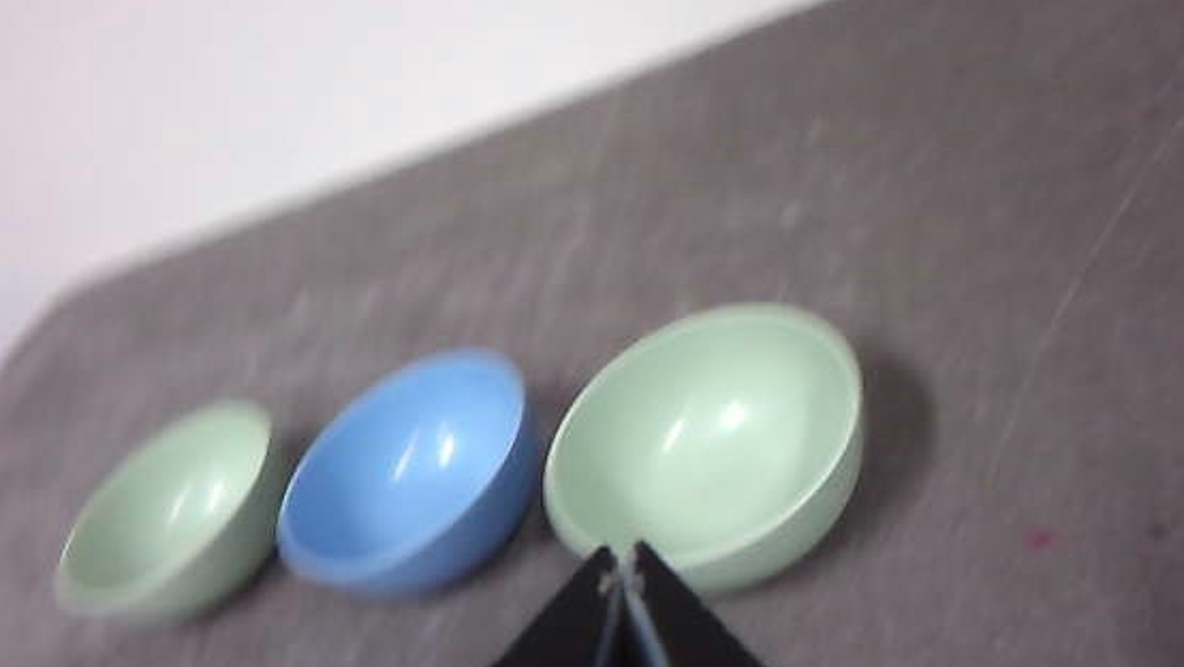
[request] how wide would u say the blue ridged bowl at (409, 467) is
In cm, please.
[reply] About 13.0 cm.
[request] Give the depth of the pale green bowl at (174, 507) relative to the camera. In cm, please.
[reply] 57.7 cm or so.
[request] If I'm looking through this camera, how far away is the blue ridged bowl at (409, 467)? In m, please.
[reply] The depth is 0.522 m.
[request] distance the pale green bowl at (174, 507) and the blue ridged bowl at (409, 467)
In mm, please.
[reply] It comes to 164 mm.
